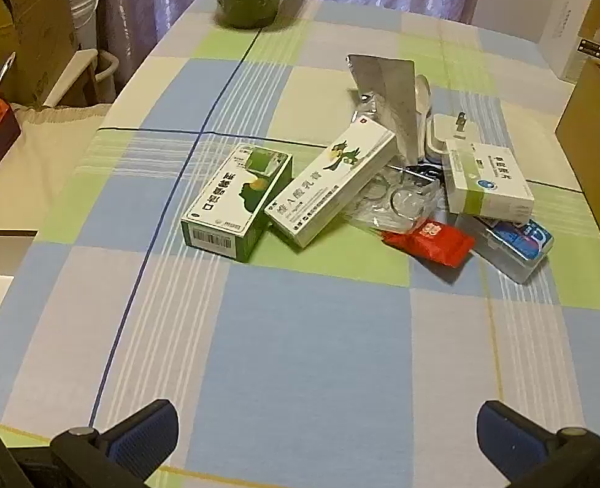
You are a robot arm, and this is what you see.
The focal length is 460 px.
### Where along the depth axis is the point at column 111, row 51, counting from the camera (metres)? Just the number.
1.630

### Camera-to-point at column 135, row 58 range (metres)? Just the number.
1.672

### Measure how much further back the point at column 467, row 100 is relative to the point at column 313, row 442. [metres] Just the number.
0.290

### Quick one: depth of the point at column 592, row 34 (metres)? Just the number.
0.583

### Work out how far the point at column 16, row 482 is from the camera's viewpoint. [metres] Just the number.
0.064

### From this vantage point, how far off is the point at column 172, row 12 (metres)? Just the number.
1.516

